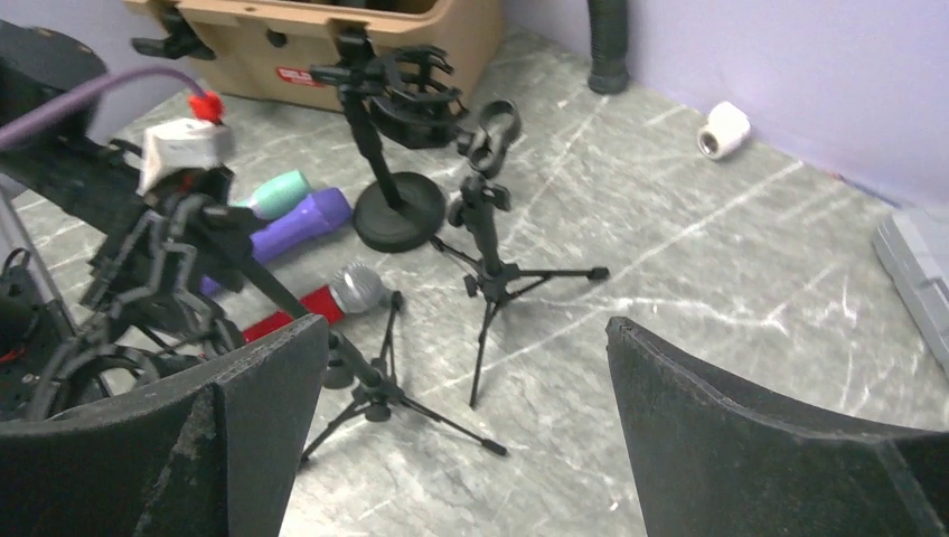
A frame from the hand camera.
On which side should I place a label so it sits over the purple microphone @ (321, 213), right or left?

Left.

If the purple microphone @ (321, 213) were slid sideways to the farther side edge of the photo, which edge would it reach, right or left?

Right.

